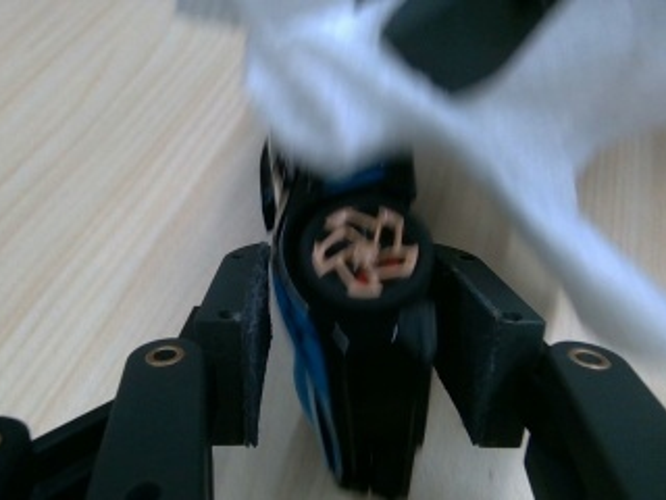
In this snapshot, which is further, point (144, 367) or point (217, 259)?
point (217, 259)

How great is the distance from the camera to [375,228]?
3.36 inches

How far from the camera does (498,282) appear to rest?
8.5 centimetres

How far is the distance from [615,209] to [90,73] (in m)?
0.231

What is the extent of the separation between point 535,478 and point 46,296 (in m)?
0.150

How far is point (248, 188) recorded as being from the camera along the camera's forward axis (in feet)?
0.552

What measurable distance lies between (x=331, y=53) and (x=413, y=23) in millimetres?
16

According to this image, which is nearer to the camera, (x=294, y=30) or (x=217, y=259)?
(x=294, y=30)

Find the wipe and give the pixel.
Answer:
(492, 94)

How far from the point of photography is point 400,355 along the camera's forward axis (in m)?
0.079

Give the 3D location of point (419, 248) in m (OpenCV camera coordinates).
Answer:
(0.016, 0.000, 0.084)

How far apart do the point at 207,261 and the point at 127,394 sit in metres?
0.096

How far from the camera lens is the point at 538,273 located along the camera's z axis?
145 mm

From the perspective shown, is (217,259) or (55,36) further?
(55,36)

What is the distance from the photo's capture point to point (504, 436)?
7.8 centimetres

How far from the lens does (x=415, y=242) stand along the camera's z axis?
0.277 ft

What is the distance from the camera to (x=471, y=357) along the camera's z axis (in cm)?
8.0

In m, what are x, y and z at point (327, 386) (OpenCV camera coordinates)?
(-0.001, 0.024, 0.081)
